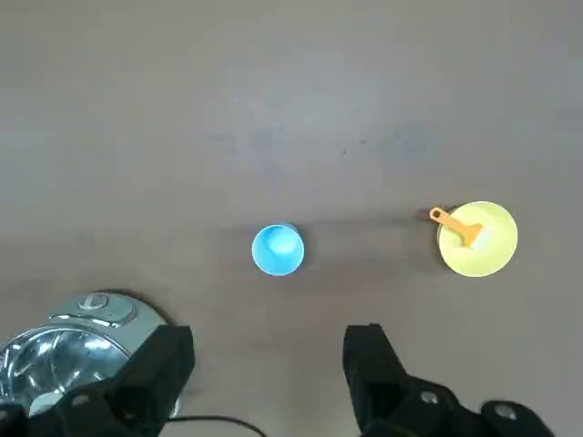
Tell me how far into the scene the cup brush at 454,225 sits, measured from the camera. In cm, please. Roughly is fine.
The depth is 55 cm.
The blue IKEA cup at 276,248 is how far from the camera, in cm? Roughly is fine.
Looks like 59 cm.
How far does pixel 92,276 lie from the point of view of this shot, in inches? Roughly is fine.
It's roughly 25 in from the lens.
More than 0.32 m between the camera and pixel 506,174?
yes
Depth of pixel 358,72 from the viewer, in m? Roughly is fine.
0.55 m from the camera.
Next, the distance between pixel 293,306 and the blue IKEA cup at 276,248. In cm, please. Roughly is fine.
It's about 11 cm.
